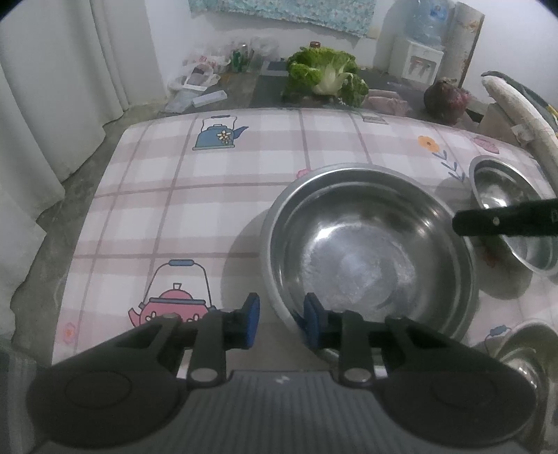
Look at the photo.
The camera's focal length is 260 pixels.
### Give the depth of point <363, 72> relative to the camera. (Unit: inches) Roughly is fine. Don't use digits.
twenty-two inches

### What's the depth of point <447, 43> in this frame (inches)? Roughly is fine. Don't use digits.
forty-four inches

### does point <284, 53> sit closer to the lens than point <299, 368> does
(yes/no)
no

### What's the depth to point <344, 231> (inches)? Roughly is fine. Don't use digits.
eight inches

